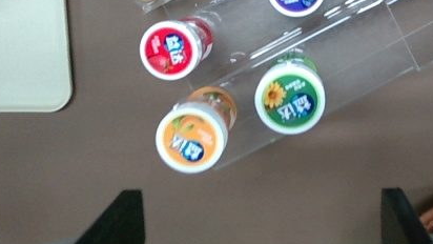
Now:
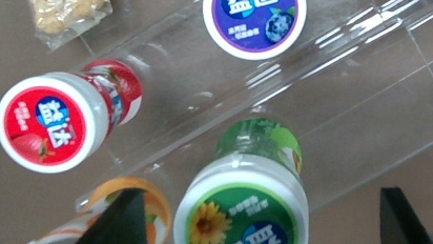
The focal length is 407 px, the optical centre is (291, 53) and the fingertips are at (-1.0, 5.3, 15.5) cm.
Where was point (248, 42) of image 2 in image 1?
[292, 6]
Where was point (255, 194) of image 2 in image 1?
[298, 78]
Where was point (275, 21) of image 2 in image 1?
out of view
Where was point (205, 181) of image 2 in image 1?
[272, 71]
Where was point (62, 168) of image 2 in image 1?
[176, 77]
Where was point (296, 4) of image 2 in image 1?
out of view
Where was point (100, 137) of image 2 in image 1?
[198, 60]
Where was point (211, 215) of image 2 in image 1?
[276, 88]
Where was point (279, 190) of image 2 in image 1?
[311, 78]
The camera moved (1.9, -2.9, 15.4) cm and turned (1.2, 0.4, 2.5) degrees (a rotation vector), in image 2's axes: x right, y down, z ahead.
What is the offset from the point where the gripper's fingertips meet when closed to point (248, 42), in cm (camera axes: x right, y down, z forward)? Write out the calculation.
Match in image 1: (292, 6)
Lens distortion: small
With the camera's turn undone = (292, 6) rotated by (-1.2, -0.4, -2.5) degrees = (287, 15)
Disparity in x = 287 − 248 = 39 px
Pixels from centre = 287 − 291 = -4 px
Depth = (focal length × move right − pixels from centre × move ahead) ÷ disparity = (407 × 1.9 − (-4) × 15.4) ÷ 39 = (773.3 − (-61.6)) ÷ 39 = 834.9 ÷ 39 = 21.4 cm
Right of the camera = (x − centre x) × depth ÷ focal length = (248 − 291) × 21.4 ÷ 407 = -2.3 cm
Down from the camera = (y − centre y) × depth ÷ focal length = (42 − 53) × 21.4 ÷ 407 = -0.6 cm
From the fingertips = (right, down, depth) − fingertips = (-2.3, -0.6, 21.4) − (-1.0, 5.3, 15.5) = (-1.3, -5.9, 5.9) cm
Is that point where the fingertips would close? no
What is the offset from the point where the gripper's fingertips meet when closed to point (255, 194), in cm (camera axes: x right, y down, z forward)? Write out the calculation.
Match in image 1: (298, 78)
Lens distortion: small
With the camera's turn undone = (298, 78) rotated by (-1.2, -0.4, -2.5) degrees = (296, 86)
Disparity in y = 86 − 194 = -108 px
Pixels from centre = 86 − 53 = 33 px
Depth = (focal length × move down − pixels from centre × move ahead) ÷ disparity = (407 × (-2.9) − 33 × 15.4) ÷ (-108) = (-1180.3 − 508.2) ÷ (-108) = -1688.5 ÷ (-108) = 15.6 cm
Right of the camera = (x − centre x) × depth ÷ focal length = (255 − 291) × 15.6 ÷ 407 = -1.4 cm
Down from the camera = (y − centre y) × depth ÷ focal length = (194 − 53) × 15.6 ÷ 407 = 5.4 cm
From the fingertips = (right, down, depth) − fingertips = (-1.4, 5.4, 15.6) − (-1.0, 5.3, 15.5) = (-0.4, 0.1, 0.1) cm
Is that point where the fingertips would close? yes
